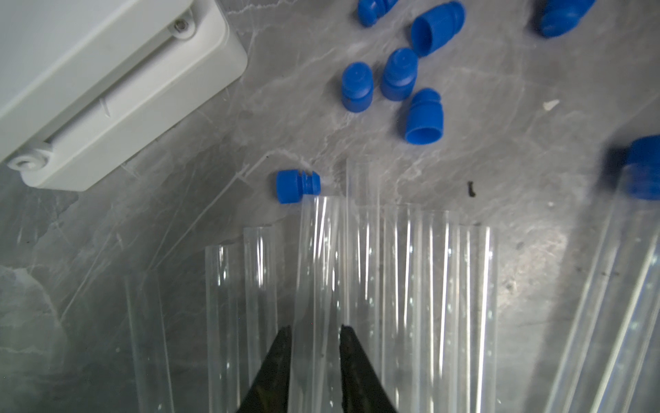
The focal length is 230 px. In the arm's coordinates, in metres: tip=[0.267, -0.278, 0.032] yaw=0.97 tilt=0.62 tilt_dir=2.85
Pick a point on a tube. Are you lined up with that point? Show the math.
Tube: pixel (315, 382)
Going straight down, the gripper lands at: (328, 321)
Gap right in the image ≈ -0.007 m
Gap up in the image ≈ -0.028 m
Image right, in the arm's axes = (cos(yaw), sin(yaw)) = (cos(0.97), sin(0.97)) = (0.565, 0.825)
Image up, in the arm's axes = (-sin(yaw), cos(yaw)) = (-0.825, 0.565)
Move = gap right × image right + gap up × image up = -0.007 × (0.565, 0.825) + (-0.028) × (-0.825, 0.565) = (0.019, -0.022) m
New position = tip + move = (0.267, -0.278) + (0.019, -0.022) = (0.286, -0.300) m
Length of the move = √(0.019² + (-0.022)²) = 0.029 m
Lined up (within 0.02 m)? 0.029 ≥ 0.02, so no
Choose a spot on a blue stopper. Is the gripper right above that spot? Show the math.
Blue stopper: pixel (399, 75)
Going straight down, the gripper lands at: (328, 321)
Gap right in the image ≈ 0.035 m
Gap up in the image ≈ 0.103 m
Image right, in the arm's axes = (cos(yaw), sin(yaw)) = (cos(0.97), sin(0.97)) = (0.565, 0.825)
Image up, in the arm's axes = (-sin(yaw), cos(yaw)) = (-0.825, 0.565)
Move = gap right × image right + gap up × image up = 0.035 × (0.565, 0.825) + 0.103 × (-0.825, 0.565) = (-0.065, 0.087) m
New position = tip + move = (0.267, -0.278) + (-0.065, 0.087) = (0.202, -0.191) m
Length of the move = √((-0.065)² + 0.087²) = 0.109 m
Lined up (within 0.02 m)? 0.109 ≥ 0.02, so no
